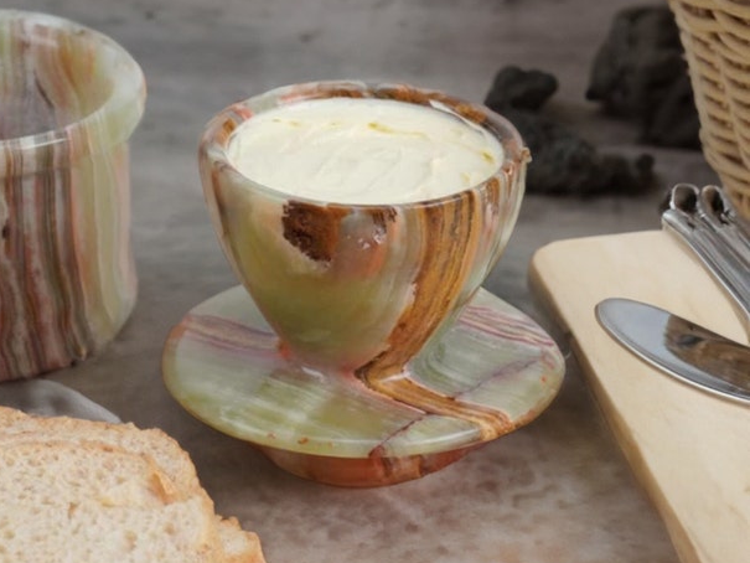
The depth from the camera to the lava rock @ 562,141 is 81.5 cm.
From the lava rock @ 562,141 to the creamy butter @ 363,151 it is 18.5 cm.
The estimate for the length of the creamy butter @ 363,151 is 7.4 cm.
